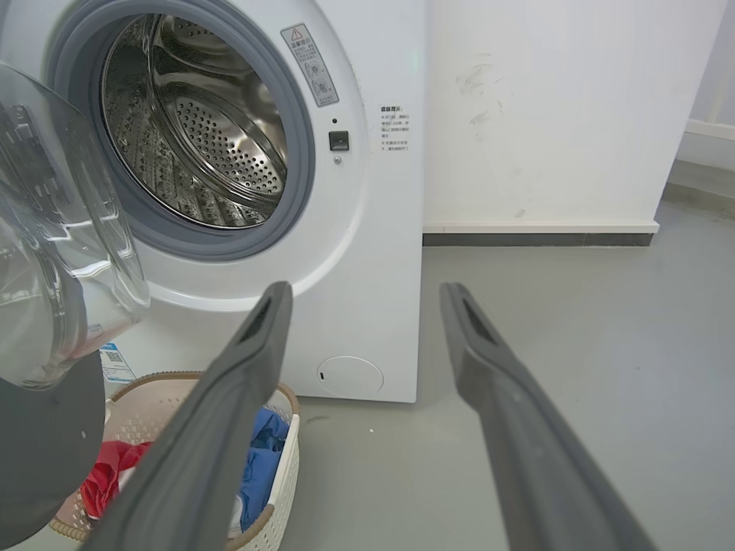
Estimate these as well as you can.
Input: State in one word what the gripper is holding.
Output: Nothing
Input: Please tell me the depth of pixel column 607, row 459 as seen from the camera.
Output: 59.7 centimetres.
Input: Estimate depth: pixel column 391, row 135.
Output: 40.9 centimetres.
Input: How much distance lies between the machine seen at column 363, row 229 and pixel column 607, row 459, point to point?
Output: 53.4 centimetres.
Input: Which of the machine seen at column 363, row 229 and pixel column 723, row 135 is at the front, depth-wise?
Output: The machine seen at column 363, row 229.
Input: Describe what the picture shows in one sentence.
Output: An open gripper points towards a white front-loading washing machine with its door open, beside a basket of red and blue fabric on a grey floor.
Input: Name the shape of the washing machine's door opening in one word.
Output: Round
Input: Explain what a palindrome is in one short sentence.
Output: A palindrome is a word or phrase that reads the same forwards and backwards.
